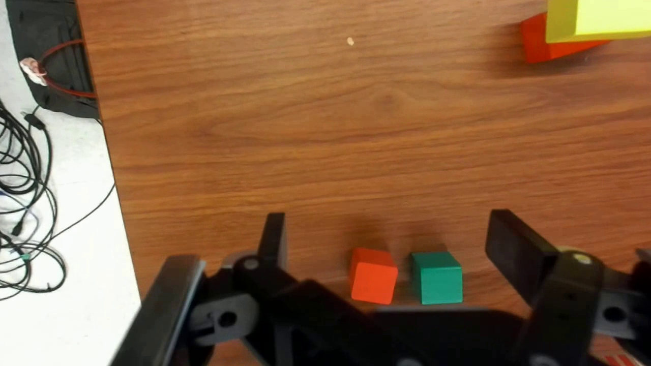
Point to an orange block.
Answer: (374, 282)
As seen in the photo, which lies farther from the camera: pixel (334, 237) or the floor seen at (87, 305)?
Answer: floor seen at (87, 305)
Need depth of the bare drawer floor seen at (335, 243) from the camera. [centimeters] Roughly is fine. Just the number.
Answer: Not found
Find the depth of pixel (279, 197). [centimeters] Roughly is fine. Just the number.
Answer: 29
Find the depth of the pale fleck seen at (350, 41). [centimeters] Roughly is fine. Just the number.
Answer: 27
